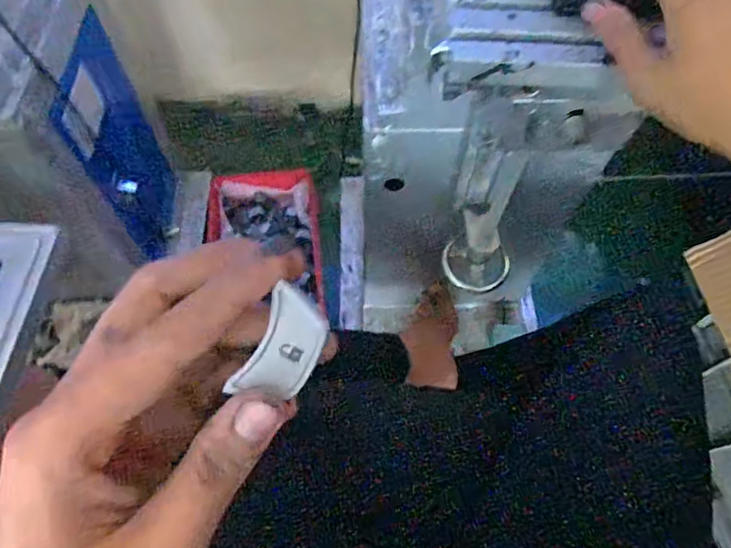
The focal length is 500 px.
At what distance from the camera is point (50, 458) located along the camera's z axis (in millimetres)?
137

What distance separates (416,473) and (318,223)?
0.72 metres

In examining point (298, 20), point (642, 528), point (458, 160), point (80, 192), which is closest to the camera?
point (642, 528)

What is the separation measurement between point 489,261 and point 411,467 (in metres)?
0.29

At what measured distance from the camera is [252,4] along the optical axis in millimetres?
1358

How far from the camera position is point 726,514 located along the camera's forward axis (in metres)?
0.68

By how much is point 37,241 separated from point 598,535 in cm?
61.3

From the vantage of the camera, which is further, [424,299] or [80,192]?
[424,299]

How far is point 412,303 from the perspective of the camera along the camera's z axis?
0.97 meters

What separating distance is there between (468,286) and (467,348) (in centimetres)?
34.5

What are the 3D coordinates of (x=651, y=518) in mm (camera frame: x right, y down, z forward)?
(270, 231, 472)

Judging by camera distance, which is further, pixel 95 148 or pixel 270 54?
pixel 270 54

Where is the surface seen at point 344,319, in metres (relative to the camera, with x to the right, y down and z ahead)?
(-0.043, 0.098, 1.071)

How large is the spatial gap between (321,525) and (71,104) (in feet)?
2.15

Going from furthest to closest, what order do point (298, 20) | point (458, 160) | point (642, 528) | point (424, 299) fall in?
point (298, 20) → point (424, 299) → point (458, 160) → point (642, 528)

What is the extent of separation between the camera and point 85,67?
77.2 centimetres

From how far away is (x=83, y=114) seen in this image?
2.478 ft

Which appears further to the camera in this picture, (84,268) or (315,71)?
(315,71)

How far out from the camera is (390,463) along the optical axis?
1.952 feet

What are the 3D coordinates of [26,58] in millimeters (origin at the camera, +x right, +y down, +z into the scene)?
(-421, -268, 628)

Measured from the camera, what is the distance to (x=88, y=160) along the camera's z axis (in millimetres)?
770

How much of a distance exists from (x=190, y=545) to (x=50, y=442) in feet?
0.17

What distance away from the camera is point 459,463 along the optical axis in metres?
0.59
